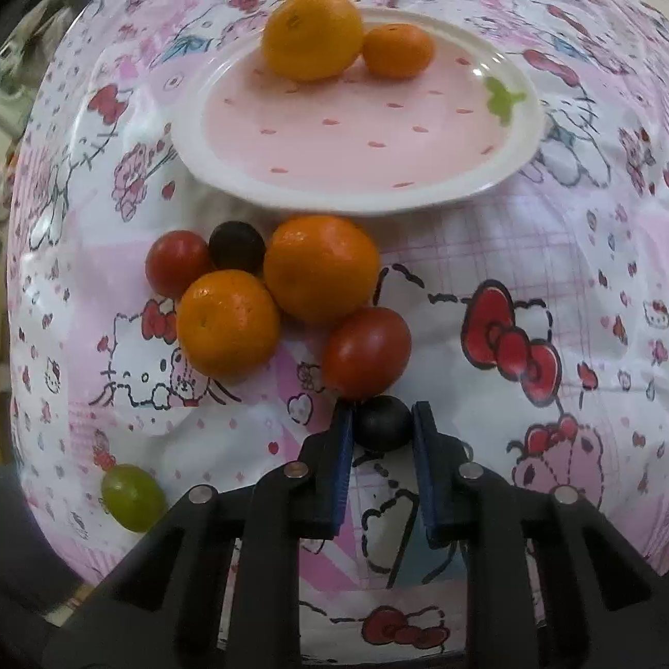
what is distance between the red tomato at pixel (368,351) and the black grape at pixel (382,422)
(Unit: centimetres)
2.6cm

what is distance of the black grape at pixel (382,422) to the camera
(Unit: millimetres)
109mm

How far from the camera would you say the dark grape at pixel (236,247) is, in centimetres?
11.5cm

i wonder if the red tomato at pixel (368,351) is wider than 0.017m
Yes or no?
Yes

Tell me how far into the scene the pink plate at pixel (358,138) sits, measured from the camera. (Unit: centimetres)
14.1cm

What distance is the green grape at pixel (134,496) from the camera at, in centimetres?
8.6cm

